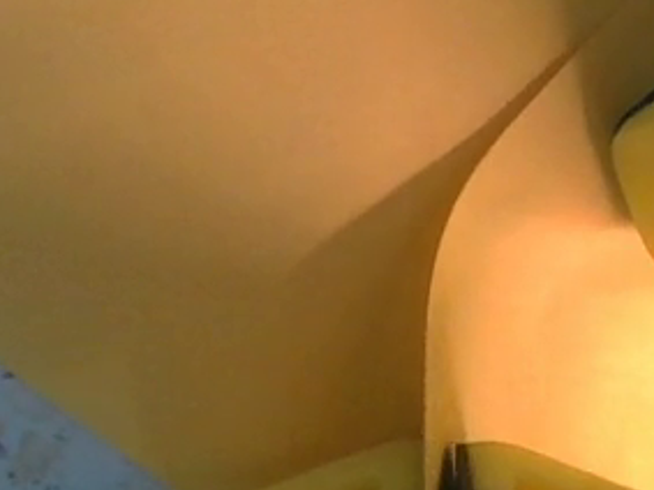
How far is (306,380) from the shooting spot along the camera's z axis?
0.297 ft

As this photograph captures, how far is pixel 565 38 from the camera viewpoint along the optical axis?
86 mm

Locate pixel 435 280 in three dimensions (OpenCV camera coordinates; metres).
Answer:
(0.011, 0.003, 0.089)

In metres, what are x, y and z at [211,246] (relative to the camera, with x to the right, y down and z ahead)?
(-0.010, 0.000, 0.085)

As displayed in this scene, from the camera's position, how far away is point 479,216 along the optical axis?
0.289 feet

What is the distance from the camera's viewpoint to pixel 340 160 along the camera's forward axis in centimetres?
8.5

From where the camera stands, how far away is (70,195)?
0.269 ft

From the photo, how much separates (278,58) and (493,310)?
33 mm

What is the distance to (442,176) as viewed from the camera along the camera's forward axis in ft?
0.29

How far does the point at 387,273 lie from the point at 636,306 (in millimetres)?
28

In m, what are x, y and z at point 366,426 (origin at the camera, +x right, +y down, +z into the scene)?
(0.004, 0.018, 0.093)

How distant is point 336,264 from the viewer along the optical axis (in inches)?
3.46

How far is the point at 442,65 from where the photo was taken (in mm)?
85

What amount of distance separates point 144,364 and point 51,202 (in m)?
0.02

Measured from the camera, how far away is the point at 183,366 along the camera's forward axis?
88mm
